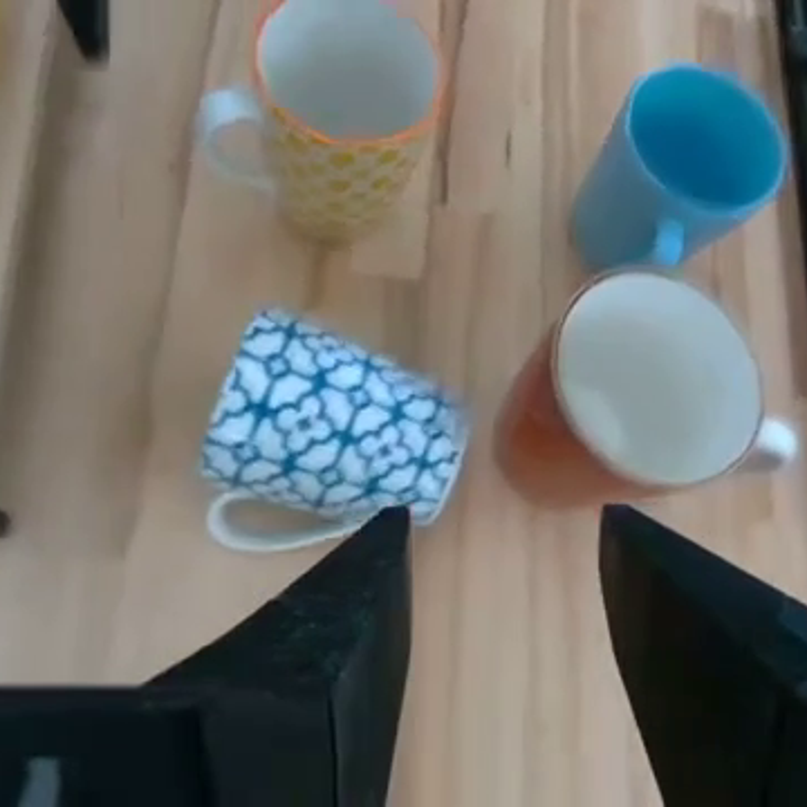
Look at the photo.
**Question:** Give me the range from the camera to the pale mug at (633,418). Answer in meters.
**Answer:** 0.291 meters.

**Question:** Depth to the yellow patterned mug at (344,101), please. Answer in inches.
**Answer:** 13.6 inches.

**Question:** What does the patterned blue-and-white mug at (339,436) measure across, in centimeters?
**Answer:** 10.5 centimeters.

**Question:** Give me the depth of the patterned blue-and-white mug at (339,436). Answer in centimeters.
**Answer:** 29.6 centimeters.

